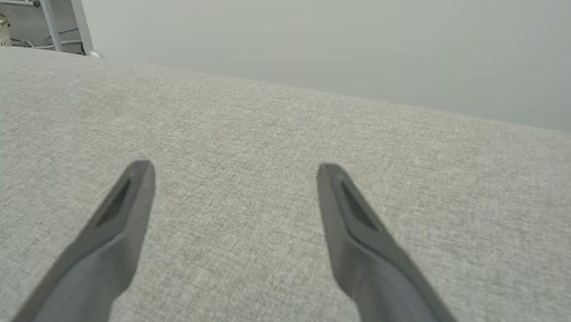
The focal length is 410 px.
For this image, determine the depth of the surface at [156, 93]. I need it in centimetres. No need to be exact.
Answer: About 29 centimeters
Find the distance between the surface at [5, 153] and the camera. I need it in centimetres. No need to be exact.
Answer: About 21 centimeters
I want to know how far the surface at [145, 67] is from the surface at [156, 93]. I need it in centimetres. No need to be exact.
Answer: About 8 centimeters
